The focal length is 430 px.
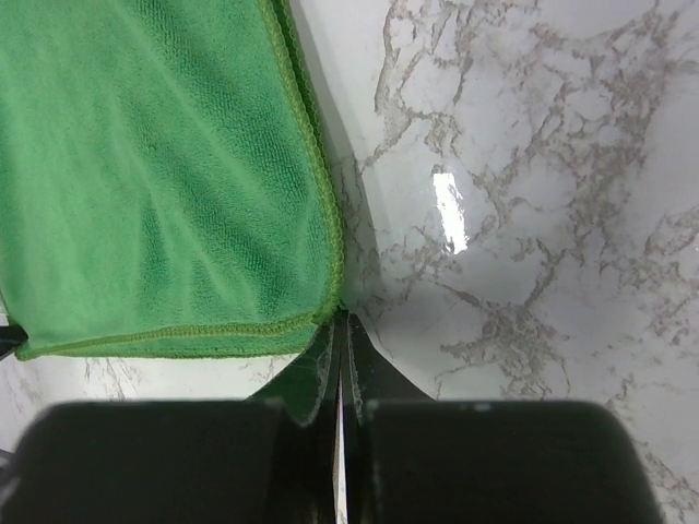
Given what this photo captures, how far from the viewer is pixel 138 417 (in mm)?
34

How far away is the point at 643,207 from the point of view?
0.321ft

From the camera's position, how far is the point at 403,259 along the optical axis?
135 millimetres

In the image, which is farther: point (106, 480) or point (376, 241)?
point (376, 241)

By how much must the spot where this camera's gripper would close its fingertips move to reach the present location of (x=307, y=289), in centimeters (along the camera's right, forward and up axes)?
(-1.2, 0.0, 1.1)

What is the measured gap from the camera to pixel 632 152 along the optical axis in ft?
0.317

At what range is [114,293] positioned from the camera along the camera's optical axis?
8.79 inches

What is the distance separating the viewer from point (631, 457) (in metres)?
0.032

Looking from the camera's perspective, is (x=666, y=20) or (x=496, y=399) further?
(x=496, y=399)

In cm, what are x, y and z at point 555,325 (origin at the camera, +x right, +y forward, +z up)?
(5.6, 11.5, -1.7)

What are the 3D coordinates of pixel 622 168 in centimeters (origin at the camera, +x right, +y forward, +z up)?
(6.4, 9.8, 2.2)

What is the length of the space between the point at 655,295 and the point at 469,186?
5.2 cm

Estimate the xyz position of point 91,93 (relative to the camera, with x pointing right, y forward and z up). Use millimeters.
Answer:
(-116, 190, 77)

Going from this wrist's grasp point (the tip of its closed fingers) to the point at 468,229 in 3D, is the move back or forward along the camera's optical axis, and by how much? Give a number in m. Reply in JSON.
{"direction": "back", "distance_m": 0.027}

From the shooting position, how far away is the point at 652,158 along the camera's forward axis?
0.095m

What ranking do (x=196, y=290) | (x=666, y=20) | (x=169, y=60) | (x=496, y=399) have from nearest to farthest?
(x=666, y=20) → (x=496, y=399) → (x=169, y=60) → (x=196, y=290)

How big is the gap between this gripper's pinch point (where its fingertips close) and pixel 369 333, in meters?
0.010

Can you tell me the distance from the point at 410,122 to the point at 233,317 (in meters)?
0.104

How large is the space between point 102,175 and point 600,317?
0.698 ft

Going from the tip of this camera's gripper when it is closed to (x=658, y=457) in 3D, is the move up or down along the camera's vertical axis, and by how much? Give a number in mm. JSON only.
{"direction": "down", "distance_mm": 30}

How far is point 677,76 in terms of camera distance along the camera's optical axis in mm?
89

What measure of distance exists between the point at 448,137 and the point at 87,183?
183 mm

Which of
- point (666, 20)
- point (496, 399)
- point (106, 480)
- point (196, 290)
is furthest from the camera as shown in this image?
point (196, 290)

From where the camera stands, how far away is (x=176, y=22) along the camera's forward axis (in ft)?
0.491

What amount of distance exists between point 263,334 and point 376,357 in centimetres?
7.9

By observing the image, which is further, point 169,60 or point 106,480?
point 169,60
